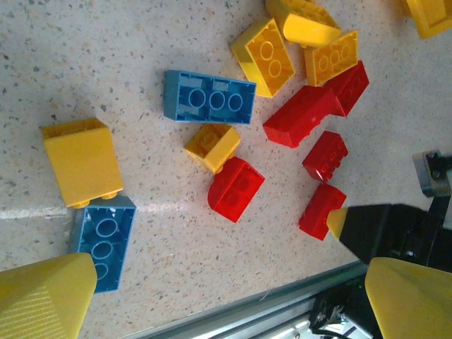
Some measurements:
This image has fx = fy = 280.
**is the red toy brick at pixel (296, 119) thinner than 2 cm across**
Nope

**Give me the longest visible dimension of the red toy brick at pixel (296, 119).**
About 6.7 cm.

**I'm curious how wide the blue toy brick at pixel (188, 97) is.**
Roughly 3.1 cm.

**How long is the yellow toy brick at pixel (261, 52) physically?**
Somewhere around 5.1 cm.

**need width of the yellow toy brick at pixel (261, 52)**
roughly 3.6 cm

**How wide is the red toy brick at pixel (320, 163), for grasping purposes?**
That'd be about 3.5 cm.

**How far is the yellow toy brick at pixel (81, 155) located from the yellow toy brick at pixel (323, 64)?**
About 20.9 cm apart.

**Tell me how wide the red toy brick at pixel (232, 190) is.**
About 3.7 cm, judging by the image.

